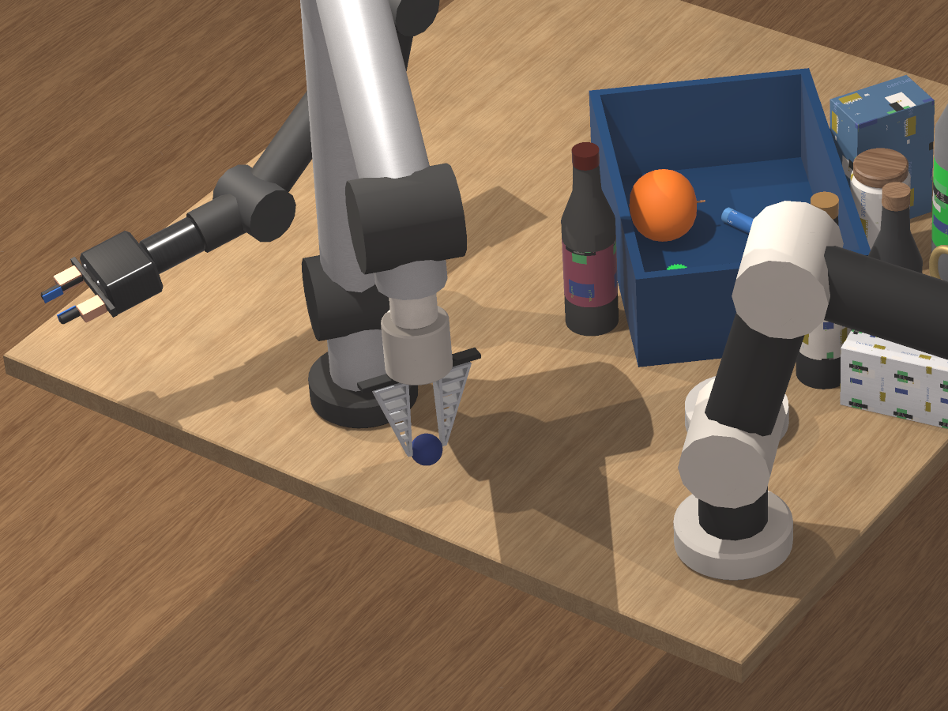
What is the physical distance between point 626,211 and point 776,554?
0.511m

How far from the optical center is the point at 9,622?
16.040ft

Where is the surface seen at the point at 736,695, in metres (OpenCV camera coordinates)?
(0.334, 0.433, 4.704)

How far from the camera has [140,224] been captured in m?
5.607

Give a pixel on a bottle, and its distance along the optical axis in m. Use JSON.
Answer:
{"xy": [589, 250], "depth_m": 4.059}

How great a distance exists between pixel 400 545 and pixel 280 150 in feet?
3.689

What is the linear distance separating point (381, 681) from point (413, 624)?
4.54 inches

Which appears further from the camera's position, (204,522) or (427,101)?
(204,522)

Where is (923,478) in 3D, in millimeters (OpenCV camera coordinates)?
(478, 131, 3927)

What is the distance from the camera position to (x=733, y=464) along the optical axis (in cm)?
370.2

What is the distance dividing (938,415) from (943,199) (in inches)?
11.27

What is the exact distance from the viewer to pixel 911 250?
3.954 meters

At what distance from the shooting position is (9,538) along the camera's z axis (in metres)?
5.028

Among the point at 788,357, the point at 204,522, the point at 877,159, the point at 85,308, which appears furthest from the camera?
the point at 204,522

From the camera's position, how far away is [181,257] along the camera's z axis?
3.931 m

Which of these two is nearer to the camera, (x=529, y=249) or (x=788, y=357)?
(x=788, y=357)

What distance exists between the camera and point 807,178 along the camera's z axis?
4.349m

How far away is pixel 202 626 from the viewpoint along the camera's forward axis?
191.41 inches
